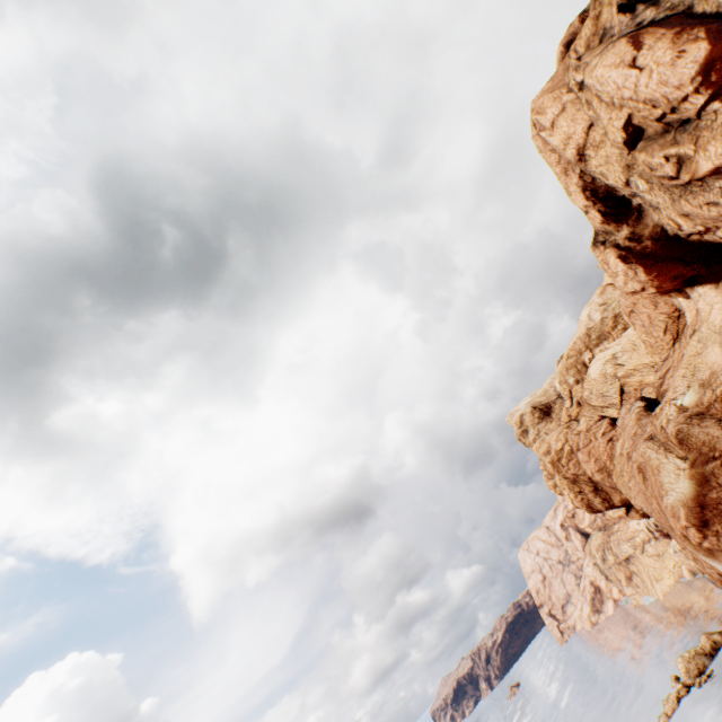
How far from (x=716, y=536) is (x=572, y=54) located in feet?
73.9

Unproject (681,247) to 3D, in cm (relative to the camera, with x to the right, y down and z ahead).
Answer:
(1346, -476, 1514)

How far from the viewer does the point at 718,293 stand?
1488 cm

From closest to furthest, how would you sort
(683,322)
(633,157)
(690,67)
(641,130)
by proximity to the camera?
1. (690,67)
2. (641,130)
3. (633,157)
4. (683,322)

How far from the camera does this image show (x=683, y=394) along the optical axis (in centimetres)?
1645

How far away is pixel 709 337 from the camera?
15.1 m

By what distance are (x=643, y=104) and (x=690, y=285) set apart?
9235 millimetres

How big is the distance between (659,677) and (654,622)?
20.3m

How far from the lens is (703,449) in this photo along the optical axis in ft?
53.3

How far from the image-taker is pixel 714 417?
15.7 meters

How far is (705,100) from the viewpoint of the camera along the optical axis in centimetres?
938

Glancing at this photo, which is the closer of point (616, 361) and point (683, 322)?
point (683, 322)

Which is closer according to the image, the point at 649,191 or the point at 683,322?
the point at 649,191

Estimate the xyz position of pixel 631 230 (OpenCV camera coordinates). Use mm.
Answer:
(11759, -5671, 15711)

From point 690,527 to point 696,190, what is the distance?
15.6 m

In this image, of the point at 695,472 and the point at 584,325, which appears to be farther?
the point at 584,325

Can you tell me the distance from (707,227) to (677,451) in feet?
33.7

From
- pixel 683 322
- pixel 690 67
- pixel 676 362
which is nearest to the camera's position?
pixel 690 67

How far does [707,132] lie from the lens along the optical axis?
9930 millimetres

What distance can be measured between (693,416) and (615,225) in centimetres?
927

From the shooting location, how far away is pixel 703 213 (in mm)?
12234

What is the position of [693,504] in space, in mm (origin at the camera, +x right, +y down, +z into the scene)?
(15818, 6848, 17188)

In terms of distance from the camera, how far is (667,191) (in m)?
12.9
